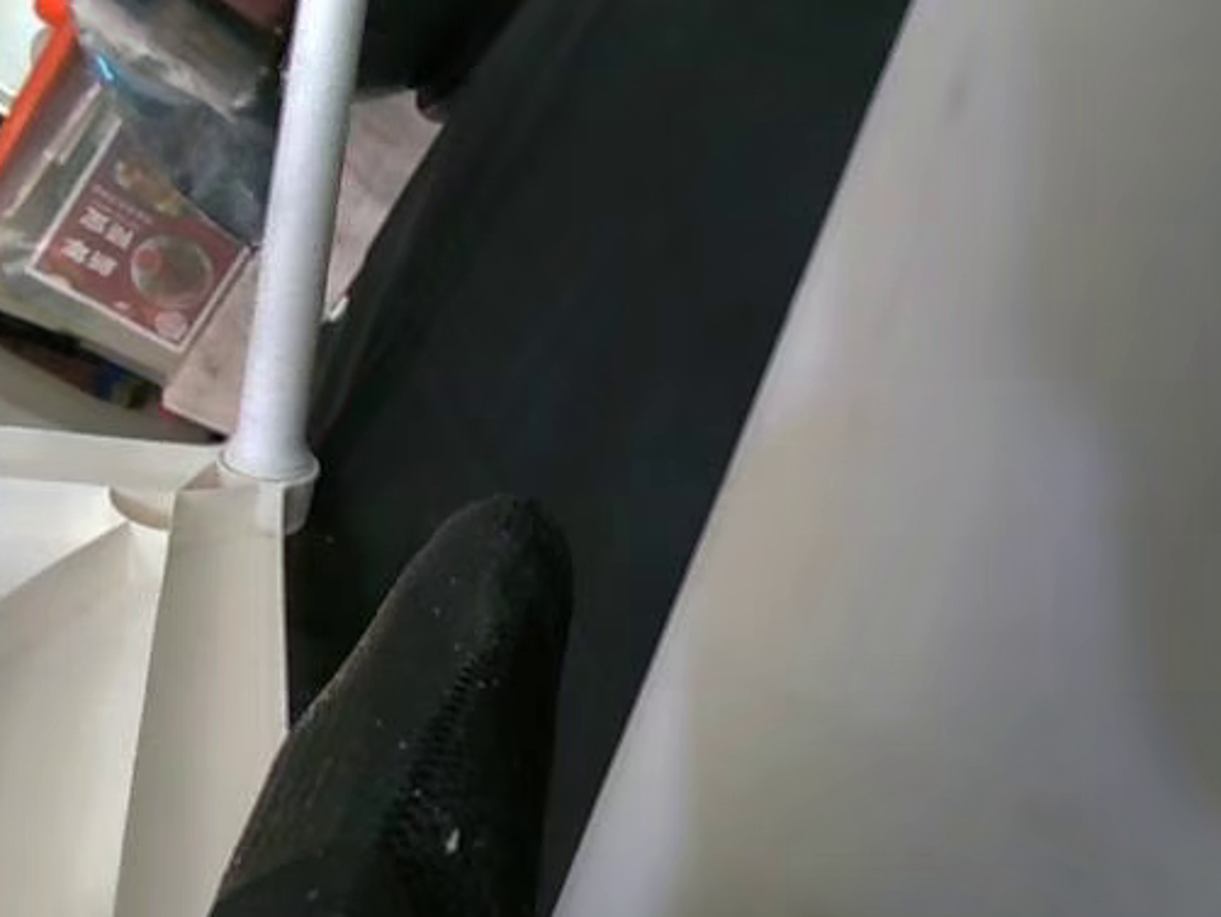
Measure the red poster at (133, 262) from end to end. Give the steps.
Physical size: about 16.0 cm
Endpoints: (104, 307), (179, 194)
Size in pixels = sqrt((179 - 104)^2 + (307 - 194)^2) = 136 px
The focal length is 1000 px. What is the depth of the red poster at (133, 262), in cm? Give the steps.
Depth = focal length * physical size / size in pixels = 1000 * 16.0 / 136 = 117.6 cm
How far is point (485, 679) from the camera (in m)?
0.07
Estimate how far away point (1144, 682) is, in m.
0.07
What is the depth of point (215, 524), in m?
0.54
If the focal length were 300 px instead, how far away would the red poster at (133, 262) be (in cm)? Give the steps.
Depth = focal length * physical size / size in pixels = 300 * 16.0 / 136 = 35.3 cm
